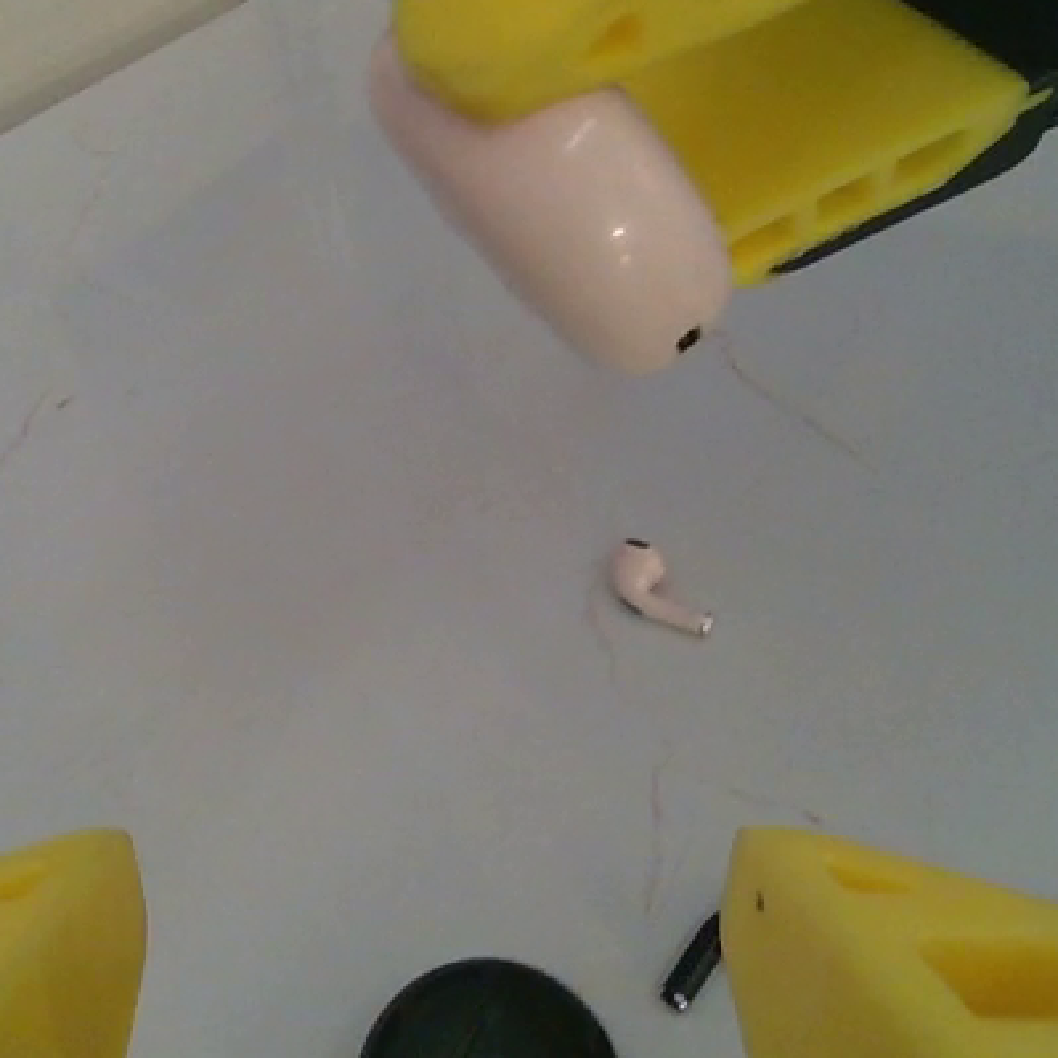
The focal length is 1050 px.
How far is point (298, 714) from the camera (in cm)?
26.9
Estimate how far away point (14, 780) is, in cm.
26.3
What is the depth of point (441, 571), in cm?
30.1
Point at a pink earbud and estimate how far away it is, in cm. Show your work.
Position in the image: (635, 574)
Endpoints: (618, 550), (689, 636)
Span in the image = √((689 - 618)² + (636 - 550)²) = 112 px
Actual span ≈ 2.9 cm
Depth = focal length × actual span / span in the image = 1050 × 2.9 / 112 = 27.2 cm
